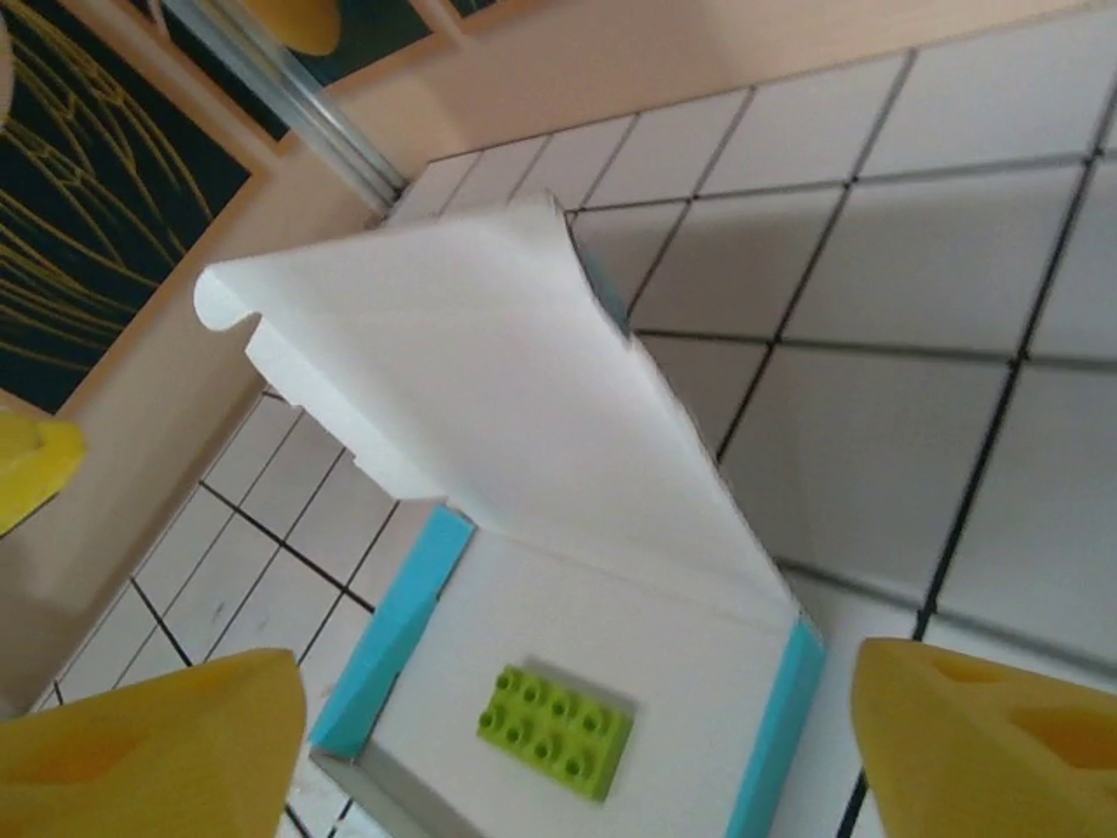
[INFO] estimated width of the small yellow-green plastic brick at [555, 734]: 1.3 inches
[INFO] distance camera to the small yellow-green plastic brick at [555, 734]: 10.4 inches
